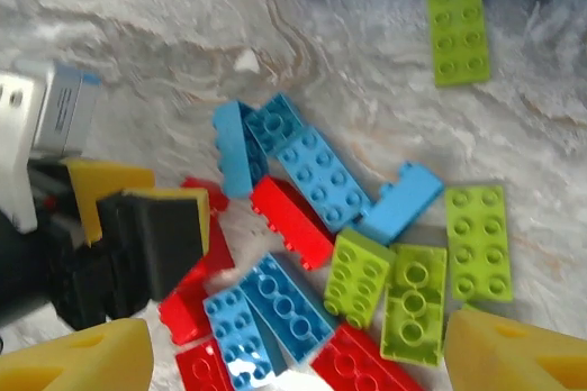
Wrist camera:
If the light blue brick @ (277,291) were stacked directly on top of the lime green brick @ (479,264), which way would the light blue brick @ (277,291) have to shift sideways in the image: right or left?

right

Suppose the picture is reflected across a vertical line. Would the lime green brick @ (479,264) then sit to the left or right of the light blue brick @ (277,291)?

left

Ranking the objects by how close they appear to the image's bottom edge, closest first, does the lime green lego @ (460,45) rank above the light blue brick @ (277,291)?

no

